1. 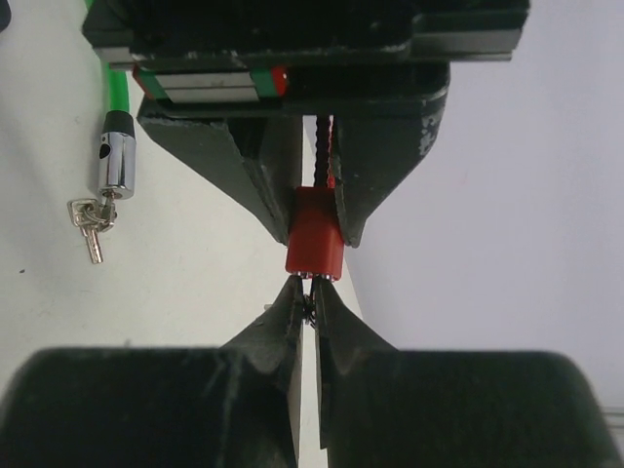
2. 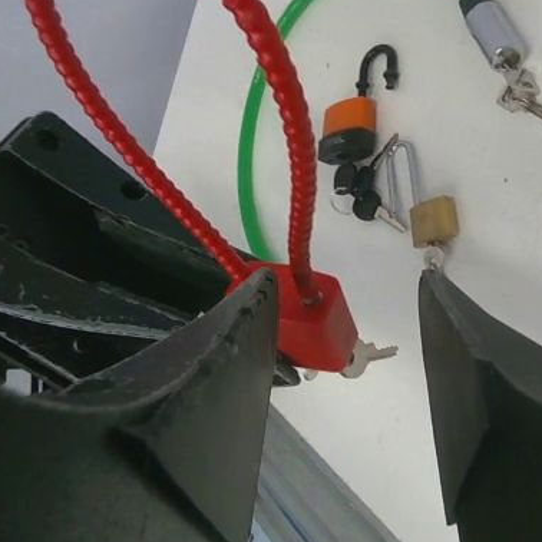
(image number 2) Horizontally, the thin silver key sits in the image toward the right.
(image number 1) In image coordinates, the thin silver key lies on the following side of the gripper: left.
